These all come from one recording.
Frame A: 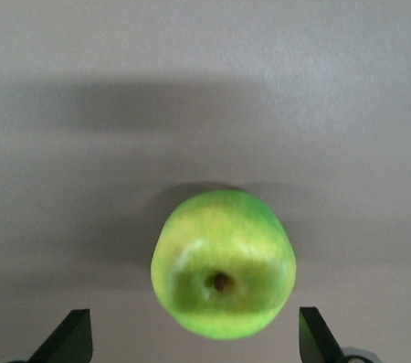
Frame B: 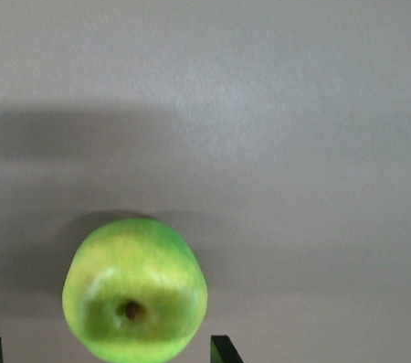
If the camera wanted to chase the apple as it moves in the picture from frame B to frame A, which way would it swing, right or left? Right
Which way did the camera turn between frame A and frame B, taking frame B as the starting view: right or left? Left
